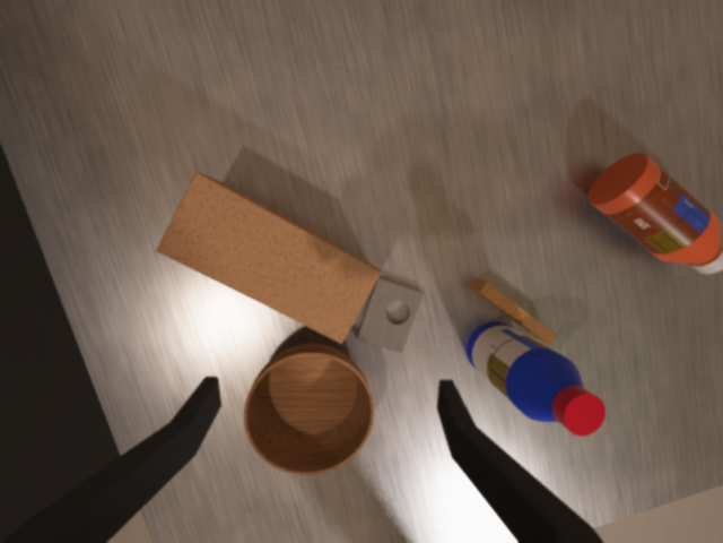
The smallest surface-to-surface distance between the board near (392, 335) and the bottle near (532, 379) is 6.4 cm.
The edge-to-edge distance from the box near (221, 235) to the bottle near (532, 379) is 12.8 cm.
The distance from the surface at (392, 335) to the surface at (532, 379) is 13.0 cm.
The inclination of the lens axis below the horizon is 80°.
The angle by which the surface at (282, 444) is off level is 78°.
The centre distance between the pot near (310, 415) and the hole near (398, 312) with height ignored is 11.2 cm.
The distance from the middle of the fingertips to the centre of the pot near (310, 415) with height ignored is 9.4 cm.
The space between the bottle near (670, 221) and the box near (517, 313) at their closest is 11.7 cm.
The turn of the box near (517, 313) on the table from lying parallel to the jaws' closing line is 35°.
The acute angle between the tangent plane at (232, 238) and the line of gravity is 90°.
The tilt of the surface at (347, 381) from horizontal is 0°.
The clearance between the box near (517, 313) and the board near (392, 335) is 4.8 cm.
